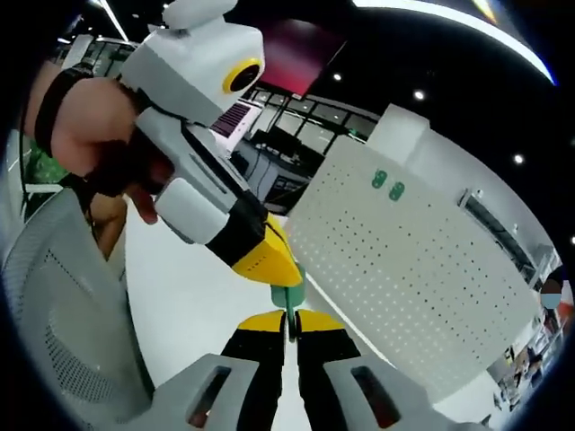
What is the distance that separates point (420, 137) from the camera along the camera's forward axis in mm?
2063

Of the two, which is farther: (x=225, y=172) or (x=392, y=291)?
(x=392, y=291)

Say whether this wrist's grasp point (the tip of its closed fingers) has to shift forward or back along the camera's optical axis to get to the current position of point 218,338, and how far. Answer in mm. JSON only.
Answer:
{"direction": "forward", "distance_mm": 101}

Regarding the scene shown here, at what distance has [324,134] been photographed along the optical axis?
386.6cm

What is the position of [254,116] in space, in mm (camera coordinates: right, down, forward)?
(-140, -412, 648)

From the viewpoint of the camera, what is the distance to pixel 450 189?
1928mm

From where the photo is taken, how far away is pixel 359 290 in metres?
0.405

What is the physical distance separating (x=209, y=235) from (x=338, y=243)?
0.408 m

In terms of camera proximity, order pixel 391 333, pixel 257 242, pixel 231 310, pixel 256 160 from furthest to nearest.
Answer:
pixel 256 160, pixel 391 333, pixel 231 310, pixel 257 242

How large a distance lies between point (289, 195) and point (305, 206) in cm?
214.2

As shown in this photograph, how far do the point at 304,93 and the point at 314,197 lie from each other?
1.124ft

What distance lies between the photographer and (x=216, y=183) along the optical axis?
0.086 meters

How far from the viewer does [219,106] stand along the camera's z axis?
9.9cm

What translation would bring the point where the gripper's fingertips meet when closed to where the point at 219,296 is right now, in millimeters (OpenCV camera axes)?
(-137, 76, 173)

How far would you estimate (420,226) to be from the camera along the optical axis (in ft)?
1.078

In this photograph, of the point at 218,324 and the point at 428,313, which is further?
the point at 428,313

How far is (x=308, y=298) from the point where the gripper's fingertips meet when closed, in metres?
0.328

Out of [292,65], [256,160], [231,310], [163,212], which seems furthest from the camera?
[256,160]

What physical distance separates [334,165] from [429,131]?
2875 millimetres

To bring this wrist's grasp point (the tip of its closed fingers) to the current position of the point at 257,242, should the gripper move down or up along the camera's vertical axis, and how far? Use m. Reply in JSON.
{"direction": "up", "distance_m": 0.045}

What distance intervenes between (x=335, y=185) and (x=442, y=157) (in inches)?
108.24

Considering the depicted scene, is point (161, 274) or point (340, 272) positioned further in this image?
point (340, 272)

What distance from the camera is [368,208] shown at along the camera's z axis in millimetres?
410

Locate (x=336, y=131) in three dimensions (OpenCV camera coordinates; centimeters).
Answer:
(99.0, -196.3, 369.9)

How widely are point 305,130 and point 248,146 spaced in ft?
7.359

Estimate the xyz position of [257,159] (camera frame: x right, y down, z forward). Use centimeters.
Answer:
(-44.6, -84.2, 242.5)

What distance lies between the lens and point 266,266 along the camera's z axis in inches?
3.89
